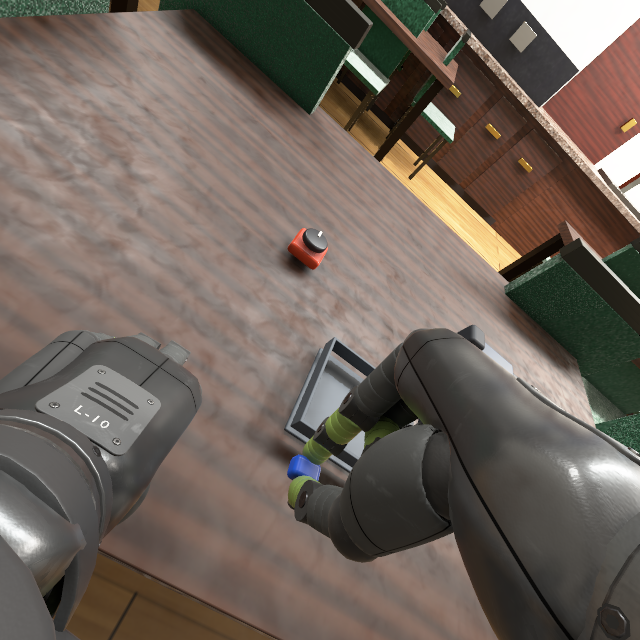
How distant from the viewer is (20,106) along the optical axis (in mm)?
400

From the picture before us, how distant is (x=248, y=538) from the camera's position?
1.037 ft

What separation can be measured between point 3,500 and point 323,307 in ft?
1.518

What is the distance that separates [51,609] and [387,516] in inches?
3.52

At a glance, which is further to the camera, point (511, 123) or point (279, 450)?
point (511, 123)

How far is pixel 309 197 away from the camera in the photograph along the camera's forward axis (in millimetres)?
649

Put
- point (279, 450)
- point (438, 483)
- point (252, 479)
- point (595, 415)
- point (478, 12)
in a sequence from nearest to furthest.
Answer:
point (438, 483), point (252, 479), point (279, 450), point (595, 415), point (478, 12)

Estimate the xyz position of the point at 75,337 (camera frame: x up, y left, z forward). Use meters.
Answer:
(-0.009, 0.120, 0.169)

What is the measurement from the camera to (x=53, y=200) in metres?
0.368

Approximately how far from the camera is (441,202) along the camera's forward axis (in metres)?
3.250

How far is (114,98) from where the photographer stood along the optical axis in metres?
0.491

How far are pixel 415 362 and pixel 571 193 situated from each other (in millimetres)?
4171

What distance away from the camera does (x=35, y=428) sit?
0.097 metres

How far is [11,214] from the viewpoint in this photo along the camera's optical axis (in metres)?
0.337

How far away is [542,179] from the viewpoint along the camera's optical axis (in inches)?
130.43

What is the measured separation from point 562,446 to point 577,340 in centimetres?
115.4

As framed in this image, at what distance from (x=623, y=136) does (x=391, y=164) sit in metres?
2.903

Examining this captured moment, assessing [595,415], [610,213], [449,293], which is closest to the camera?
[449,293]

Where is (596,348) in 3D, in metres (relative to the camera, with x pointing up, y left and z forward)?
(-0.082, -0.794, 0.990)

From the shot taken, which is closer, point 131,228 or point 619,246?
point 131,228

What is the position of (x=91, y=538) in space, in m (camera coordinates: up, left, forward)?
(-0.055, 0.057, 0.086)

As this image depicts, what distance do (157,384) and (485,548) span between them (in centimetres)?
15.1

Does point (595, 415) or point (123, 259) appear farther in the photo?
point (595, 415)
